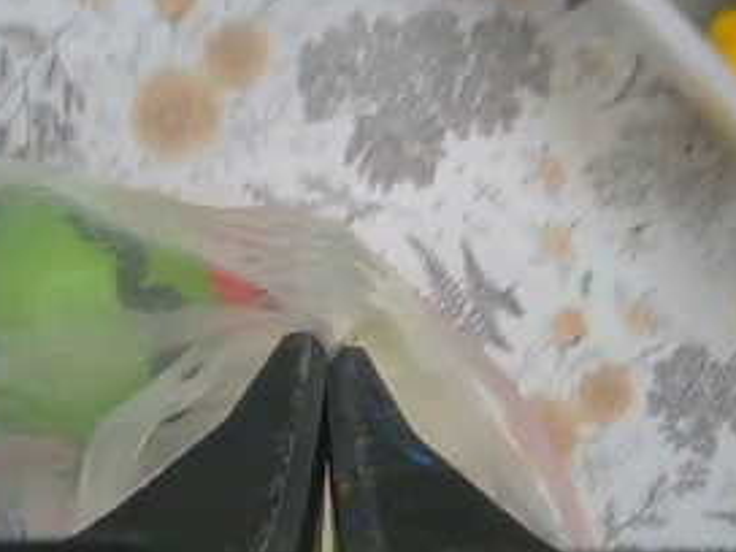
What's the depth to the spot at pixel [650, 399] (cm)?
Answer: 54.9 centimetres
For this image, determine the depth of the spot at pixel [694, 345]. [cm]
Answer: 55.4 centimetres
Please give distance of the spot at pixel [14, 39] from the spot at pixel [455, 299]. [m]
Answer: 0.242 metres
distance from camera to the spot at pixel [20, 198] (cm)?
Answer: 46.9 centimetres
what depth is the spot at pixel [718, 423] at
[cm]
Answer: 55.8 centimetres
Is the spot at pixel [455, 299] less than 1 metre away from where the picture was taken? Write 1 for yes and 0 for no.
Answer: 1
